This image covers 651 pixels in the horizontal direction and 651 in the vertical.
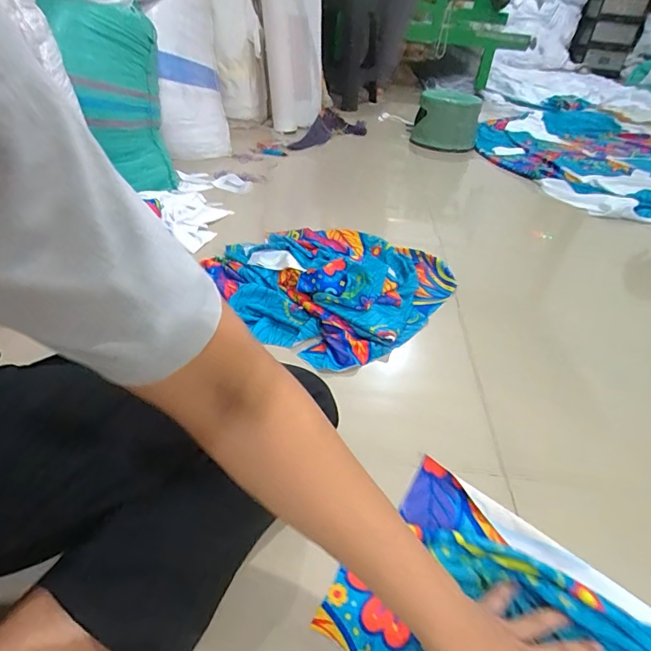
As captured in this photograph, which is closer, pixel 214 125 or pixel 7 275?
pixel 7 275

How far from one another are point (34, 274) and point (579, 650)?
0.479 m

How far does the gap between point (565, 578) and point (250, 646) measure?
285mm

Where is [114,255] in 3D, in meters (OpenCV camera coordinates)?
(-0.099, -0.033, 0.201)

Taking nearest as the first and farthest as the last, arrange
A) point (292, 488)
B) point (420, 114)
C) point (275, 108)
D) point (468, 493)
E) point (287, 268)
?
point (292, 488) → point (468, 493) → point (287, 268) → point (420, 114) → point (275, 108)

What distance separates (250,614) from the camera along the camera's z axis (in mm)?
377

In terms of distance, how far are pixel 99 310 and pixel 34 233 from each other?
4.3cm

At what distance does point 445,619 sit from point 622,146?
213.2 cm

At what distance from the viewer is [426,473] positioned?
1.649ft

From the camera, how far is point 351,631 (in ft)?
1.224

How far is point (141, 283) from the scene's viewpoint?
0.215 m

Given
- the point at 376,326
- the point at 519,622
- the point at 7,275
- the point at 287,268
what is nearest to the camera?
the point at 7,275

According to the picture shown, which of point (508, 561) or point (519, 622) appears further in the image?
point (508, 561)

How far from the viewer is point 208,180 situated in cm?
124.2

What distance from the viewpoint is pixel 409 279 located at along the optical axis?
80.8cm

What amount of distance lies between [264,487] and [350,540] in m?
0.066

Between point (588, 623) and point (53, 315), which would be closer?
point (53, 315)

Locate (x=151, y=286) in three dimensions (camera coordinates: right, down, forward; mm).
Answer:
(-89, -20, 219)

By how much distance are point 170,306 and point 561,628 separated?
1.390 feet

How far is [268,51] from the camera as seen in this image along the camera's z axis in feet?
5.815

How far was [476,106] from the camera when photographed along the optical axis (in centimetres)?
153.6

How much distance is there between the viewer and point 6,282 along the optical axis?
17.9cm

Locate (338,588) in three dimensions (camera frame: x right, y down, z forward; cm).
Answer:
(1.2, 24.5, 39.9)
